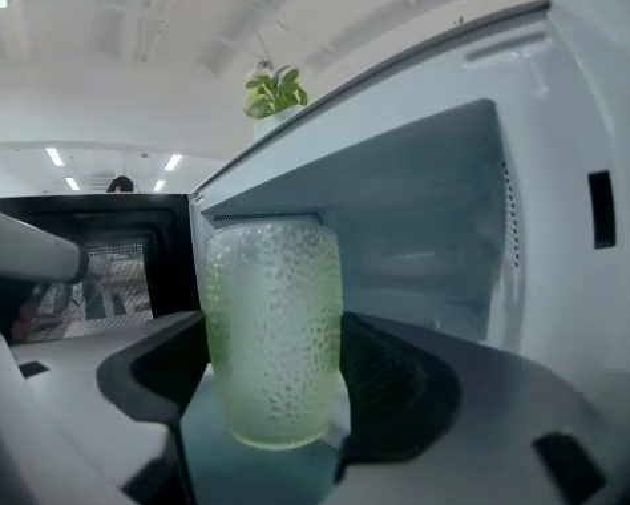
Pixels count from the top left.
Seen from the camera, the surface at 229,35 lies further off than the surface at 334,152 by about 141.1 cm.
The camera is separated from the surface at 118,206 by 15.5 cm.
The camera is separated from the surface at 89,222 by 13.5 cm.
